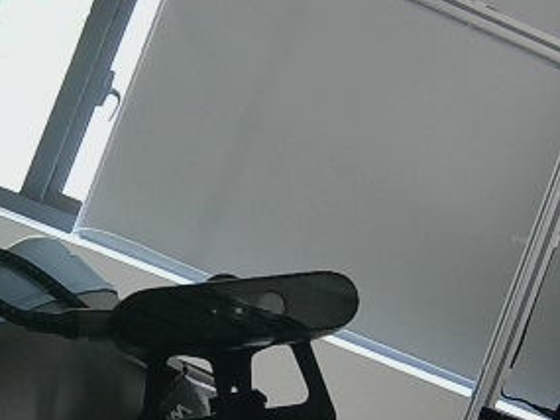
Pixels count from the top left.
The real-world distance between the spot at pixel x=69, y=110 and the spot at pixel x=91, y=48 is approximately 0.19 m.
The spot at pixel x=10, y=91 lies at roughly 2.62 m from the camera.
distance from the spot at pixel x=20, y=203 to the spot at pixel x=10, y=91 is roughly 0.33 m
The distance between the lens and the spot at pixel x=46, y=156 is 2.62 m.
